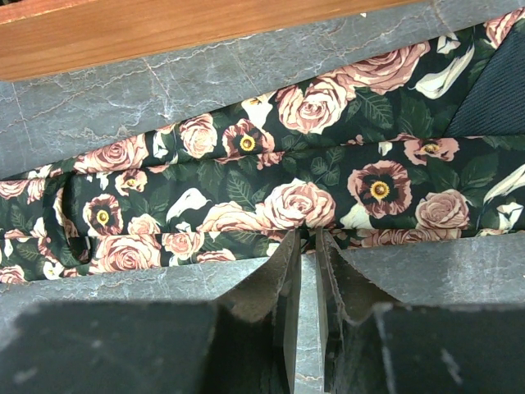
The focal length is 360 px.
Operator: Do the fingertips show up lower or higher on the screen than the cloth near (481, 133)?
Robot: lower
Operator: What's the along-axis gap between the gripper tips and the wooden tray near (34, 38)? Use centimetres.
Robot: 6.6
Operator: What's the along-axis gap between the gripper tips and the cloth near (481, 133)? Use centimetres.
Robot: 1.9
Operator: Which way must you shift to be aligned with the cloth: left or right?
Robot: right
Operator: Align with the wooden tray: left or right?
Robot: left
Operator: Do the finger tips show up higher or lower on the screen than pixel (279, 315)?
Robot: higher
